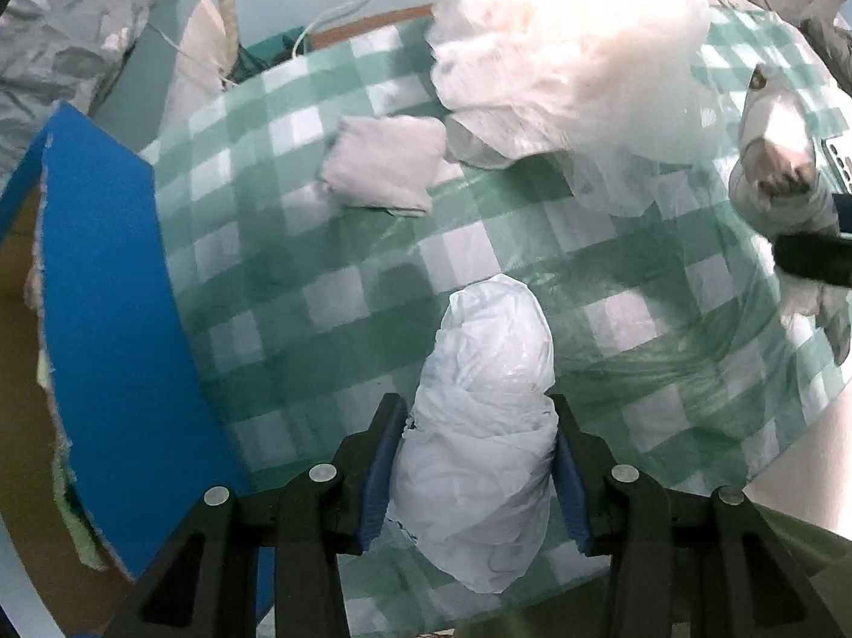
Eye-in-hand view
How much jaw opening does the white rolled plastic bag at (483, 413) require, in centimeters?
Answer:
I'd estimate 3.9 centimetres.
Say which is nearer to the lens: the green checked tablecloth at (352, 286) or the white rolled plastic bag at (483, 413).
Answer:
The nearer one is the white rolled plastic bag.
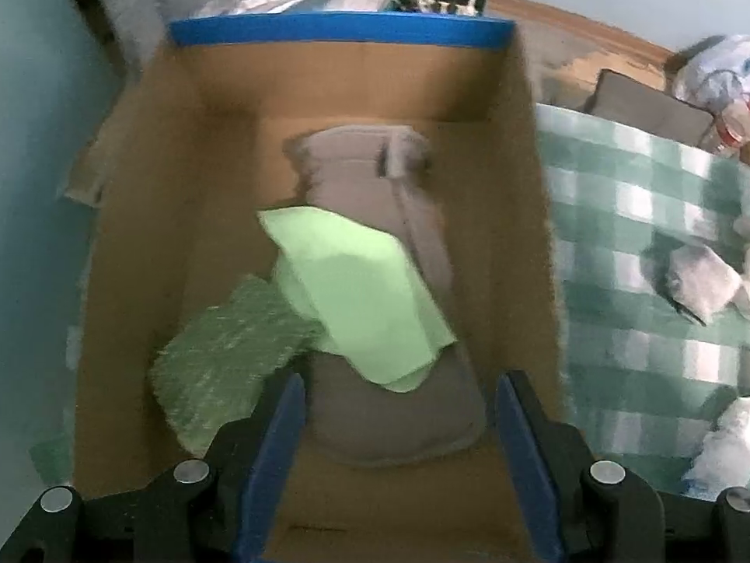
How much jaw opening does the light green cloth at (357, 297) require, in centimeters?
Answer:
I'd estimate 6.9 centimetres.
